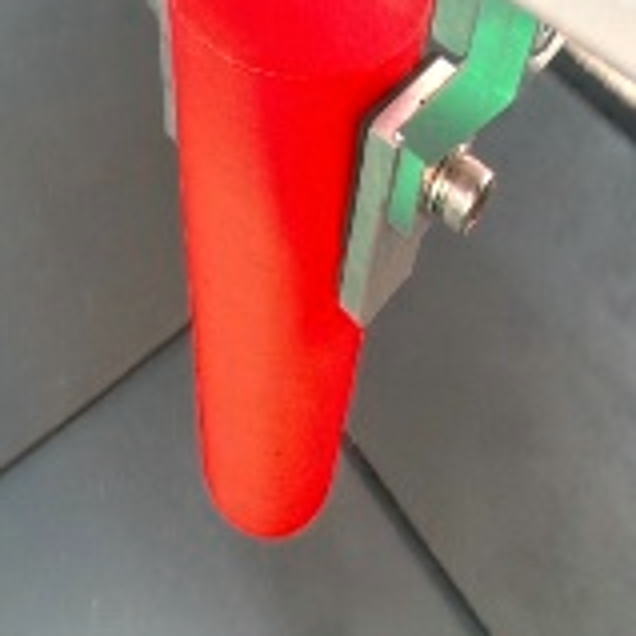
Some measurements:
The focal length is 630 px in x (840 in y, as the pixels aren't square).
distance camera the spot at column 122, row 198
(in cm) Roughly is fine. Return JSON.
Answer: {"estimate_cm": 40}
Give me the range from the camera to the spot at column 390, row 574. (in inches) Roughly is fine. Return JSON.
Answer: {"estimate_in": 15}
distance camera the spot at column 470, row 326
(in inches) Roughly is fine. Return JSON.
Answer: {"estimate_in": 15}
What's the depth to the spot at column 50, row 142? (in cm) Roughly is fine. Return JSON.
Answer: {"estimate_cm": 37}
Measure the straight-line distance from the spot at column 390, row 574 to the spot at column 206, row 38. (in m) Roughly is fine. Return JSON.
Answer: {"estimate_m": 0.32}
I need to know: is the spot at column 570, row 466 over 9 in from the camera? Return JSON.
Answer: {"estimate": true}
